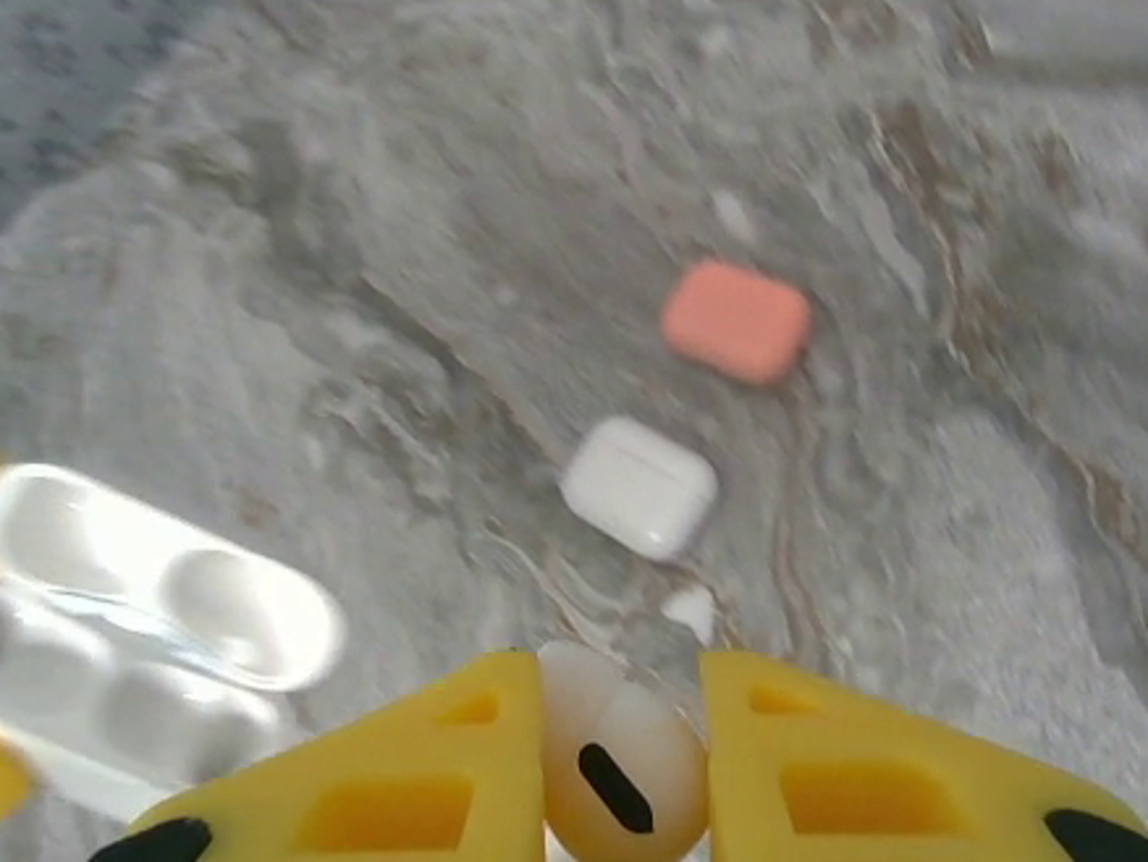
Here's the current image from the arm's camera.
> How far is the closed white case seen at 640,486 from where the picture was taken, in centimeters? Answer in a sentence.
Seen from the camera, the closed white case seen at 640,486 lies at a depth of 39cm.
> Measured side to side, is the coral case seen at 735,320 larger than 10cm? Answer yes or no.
No
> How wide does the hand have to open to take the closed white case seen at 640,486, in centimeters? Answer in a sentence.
The physical width of the closed white case seen at 640,486 comes out to 6cm.
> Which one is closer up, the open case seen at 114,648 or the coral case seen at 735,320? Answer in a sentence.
In the depth comparison of the open case seen at 114,648 and the coral case seen at 735,320, the closer one is the open case.
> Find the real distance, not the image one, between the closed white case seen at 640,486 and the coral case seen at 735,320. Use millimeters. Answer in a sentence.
A string stretched from the closed white case seen at 640,486 to the coral case seen at 735,320 would measure 78mm.
